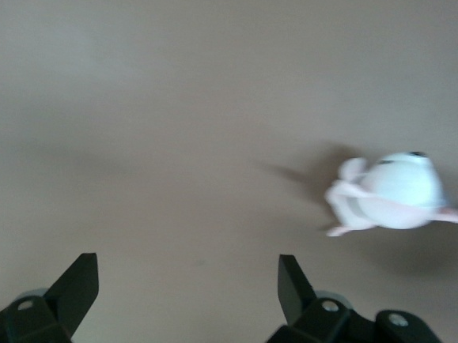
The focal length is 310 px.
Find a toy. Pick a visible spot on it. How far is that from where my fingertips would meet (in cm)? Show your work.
Where the fingertips would meet: pixel (188, 272), depth ~ 16.4 cm
Toy: pixel (399, 194), depth ~ 39.3 cm
Ahead = object depth - fingertip depth = 39.3 - 16.4 = 22.9 cm
Right of the fingertips ~ 25.8 cm
Down from the fingertips ~ -1.3 cm
Total distance = sqrt(ahead**2 + right**2 + down**2) = sqrt(22.9**2 + 25.8**2 + (-1.3)**2) = 34.5 cm
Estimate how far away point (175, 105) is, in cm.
55.3
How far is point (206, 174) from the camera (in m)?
0.569
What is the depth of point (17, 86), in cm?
56.4
